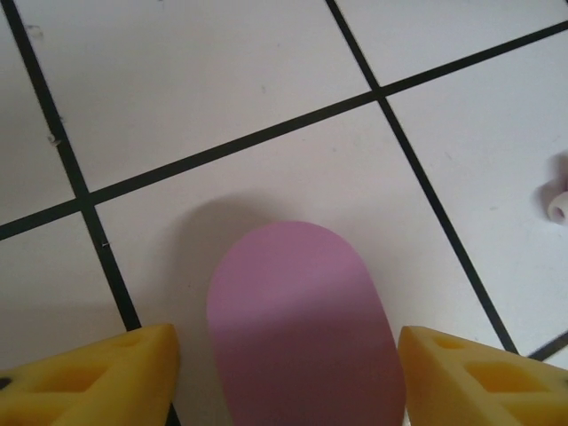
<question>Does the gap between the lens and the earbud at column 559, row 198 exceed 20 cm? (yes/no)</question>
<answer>no</answer>
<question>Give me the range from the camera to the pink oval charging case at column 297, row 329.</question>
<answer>7.8 cm</answer>
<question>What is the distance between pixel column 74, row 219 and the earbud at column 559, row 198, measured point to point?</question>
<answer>15.6 cm</answer>
